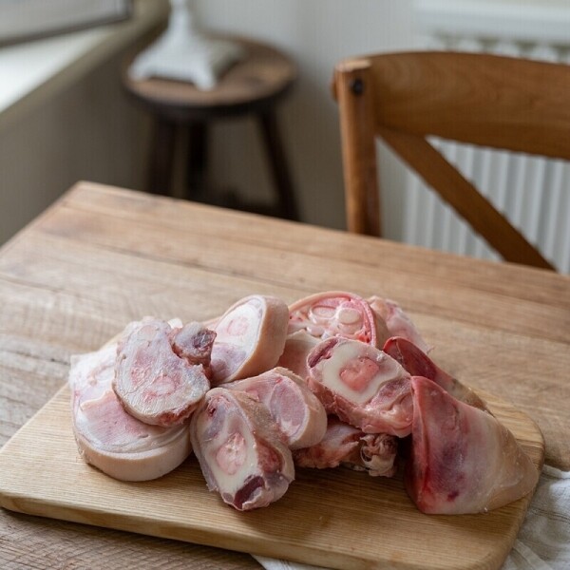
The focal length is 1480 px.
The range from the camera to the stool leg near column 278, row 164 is 9.6 ft.
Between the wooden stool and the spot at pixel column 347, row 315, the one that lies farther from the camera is the wooden stool.
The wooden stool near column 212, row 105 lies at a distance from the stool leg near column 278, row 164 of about 0.9 ft.
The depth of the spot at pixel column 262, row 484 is 5.4 ft.
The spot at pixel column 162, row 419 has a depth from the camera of 5.5 ft.
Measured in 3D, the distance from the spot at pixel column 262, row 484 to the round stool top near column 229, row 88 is 4.1 ft.
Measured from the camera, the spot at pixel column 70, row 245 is 6.8 ft away.
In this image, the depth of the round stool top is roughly 9.0 ft.
